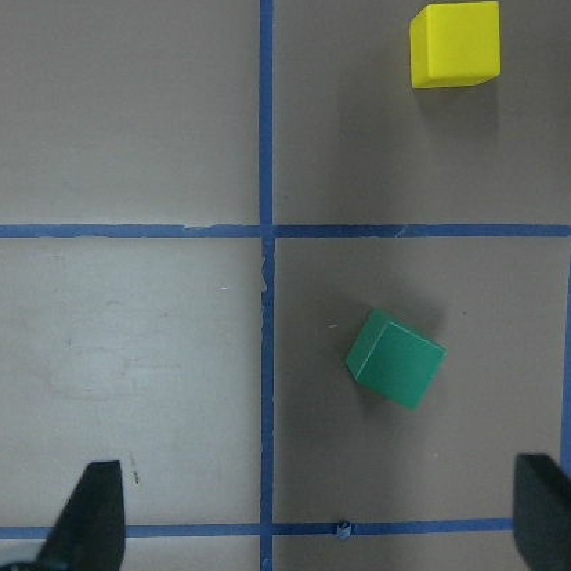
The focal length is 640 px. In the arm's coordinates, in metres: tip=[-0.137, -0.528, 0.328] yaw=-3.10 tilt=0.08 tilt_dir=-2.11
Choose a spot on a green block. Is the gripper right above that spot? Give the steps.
Green block: at (390, 360)
Where the gripper would land: (265, 295)
Offset right in the image ≈ 0.085 m
Offset up in the image ≈ -0.042 m
Image right, in the arm's axes = (cos(yaw), sin(yaw)) = (cos(-3.10), sin(-3.10)) = (-0.999, -0.042)
Image up, in the arm's axes = (-sin(yaw), cos(yaw)) = (0.042, -0.999)
Move = offset right · image right + offset up · image up = 0.085 · (-0.999, -0.042) + (-0.042) · (0.042, -0.999) = (-0.087, 0.038) m
Goal = tip + move = (-0.137, -0.528) + (-0.087, 0.038) = (-0.224, -0.490) m
Length of the move = √((-0.087)² + 0.038²) = 0.095 m
Lined up (within 0.02 m)? 0.095 ≥ 0.02, so no
